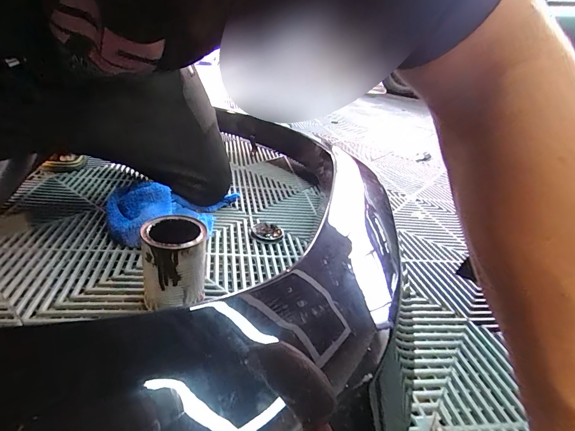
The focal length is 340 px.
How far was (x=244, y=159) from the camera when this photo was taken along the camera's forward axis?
3.146 ft

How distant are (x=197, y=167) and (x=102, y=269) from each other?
220 mm

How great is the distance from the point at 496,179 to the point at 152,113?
0.480 m

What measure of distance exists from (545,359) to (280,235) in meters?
0.457

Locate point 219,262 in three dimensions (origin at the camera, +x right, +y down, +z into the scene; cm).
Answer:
(-10.6, 7.3, 51.5)

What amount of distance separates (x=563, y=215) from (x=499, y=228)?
0.028 m

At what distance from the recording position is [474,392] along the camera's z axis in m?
0.382

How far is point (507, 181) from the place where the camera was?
0.186 m

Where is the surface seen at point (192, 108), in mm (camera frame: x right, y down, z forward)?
(-159, -179, 552)

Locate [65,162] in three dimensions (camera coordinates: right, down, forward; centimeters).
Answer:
(-49.8, -11.9, 72.3)

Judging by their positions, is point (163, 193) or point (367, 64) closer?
point (367, 64)

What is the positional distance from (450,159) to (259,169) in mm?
719

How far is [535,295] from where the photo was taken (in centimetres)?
18.2

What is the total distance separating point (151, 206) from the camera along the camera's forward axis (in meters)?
0.524

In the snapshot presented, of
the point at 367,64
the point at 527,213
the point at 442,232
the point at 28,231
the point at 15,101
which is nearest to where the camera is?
the point at 527,213

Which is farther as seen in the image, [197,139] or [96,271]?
[197,139]

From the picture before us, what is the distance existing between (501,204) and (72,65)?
1.727ft

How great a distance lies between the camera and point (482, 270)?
214mm

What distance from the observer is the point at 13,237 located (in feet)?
1.601

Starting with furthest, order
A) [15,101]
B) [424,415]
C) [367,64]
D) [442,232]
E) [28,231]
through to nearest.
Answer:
1. [442,232]
2. [28,231]
3. [15,101]
4. [424,415]
5. [367,64]

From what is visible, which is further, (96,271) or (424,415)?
(96,271)

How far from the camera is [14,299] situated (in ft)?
1.277

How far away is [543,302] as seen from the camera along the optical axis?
0.588ft
